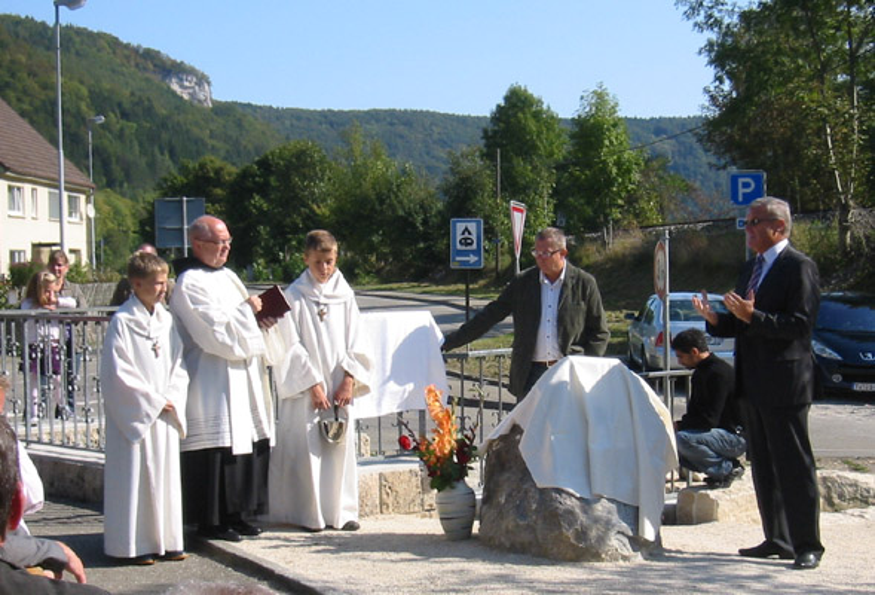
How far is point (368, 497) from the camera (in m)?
8.19
